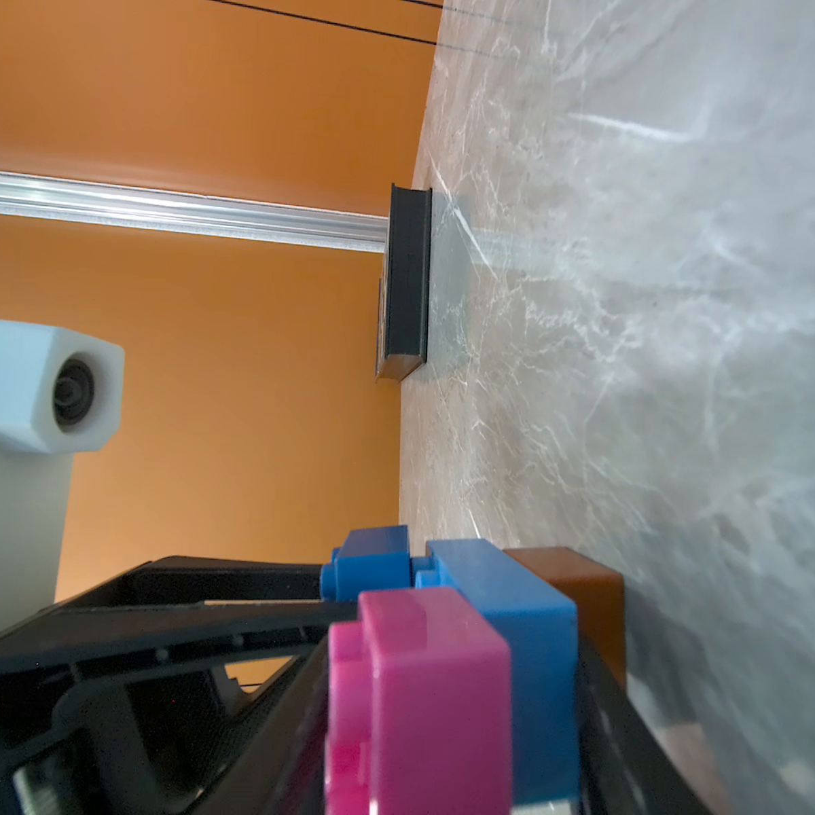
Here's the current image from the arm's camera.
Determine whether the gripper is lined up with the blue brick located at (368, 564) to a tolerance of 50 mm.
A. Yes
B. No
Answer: A
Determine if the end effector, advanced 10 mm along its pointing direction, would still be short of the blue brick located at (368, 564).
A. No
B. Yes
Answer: B
